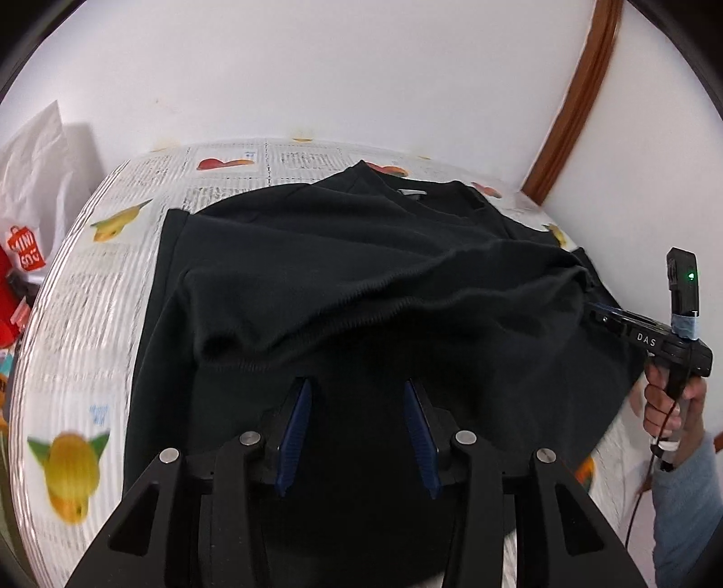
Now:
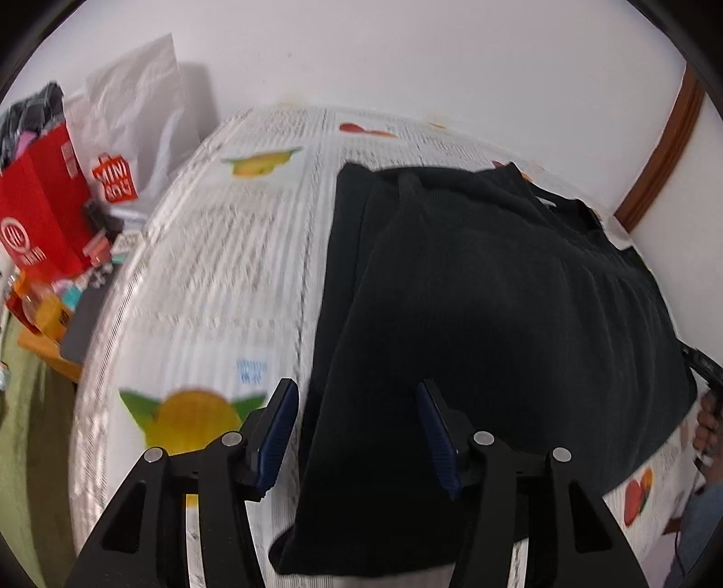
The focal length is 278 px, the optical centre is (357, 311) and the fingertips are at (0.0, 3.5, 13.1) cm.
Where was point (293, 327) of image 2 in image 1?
[123, 374]
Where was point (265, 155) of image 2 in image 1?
[122, 213]
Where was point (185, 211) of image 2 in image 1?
[60, 282]
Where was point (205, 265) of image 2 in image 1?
[71, 328]
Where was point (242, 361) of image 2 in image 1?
[93, 406]
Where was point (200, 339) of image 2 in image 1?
[69, 392]
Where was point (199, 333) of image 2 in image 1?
[68, 387]
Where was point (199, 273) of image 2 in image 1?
[67, 336]
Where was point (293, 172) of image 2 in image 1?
[140, 226]
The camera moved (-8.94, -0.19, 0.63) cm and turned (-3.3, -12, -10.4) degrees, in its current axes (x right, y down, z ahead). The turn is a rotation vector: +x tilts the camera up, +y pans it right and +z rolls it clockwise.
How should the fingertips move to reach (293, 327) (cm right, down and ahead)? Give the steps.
Same point in image 1: (123, 374)
Lens distortion: too large to triangulate
Depth: about 15.4 cm
Right of the camera = (x - centre x) * depth / focal length = (293 - 357) * 15.4 / 278 = -3.5 cm
Down from the camera = (y - centre y) * depth / focal length = (327 - 311) * 15.4 / 278 = 0.9 cm
Offset = (right, down, depth) - fingertips = (-3.5, 0.9, 15.4) - (0.0, 3.5, 13.1) = (-3.5, -2.6, 2.3) cm
Is that point where the fingertips would close? no
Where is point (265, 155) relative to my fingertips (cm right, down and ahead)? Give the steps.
Same point in image 1: (122, 213)
Lens distortion: too large to triangulate
Depth: about 24.3 cm
Right of the camera: about -9.4 cm
Down from the camera: about -16.1 cm
Offset = (right, down, depth) - fingertips = (-9.4, -16.1, 24.3) - (0.0, 3.5, 13.1) = (-9.4, -19.6, 11.2) cm
Is that point where the fingertips would close? no
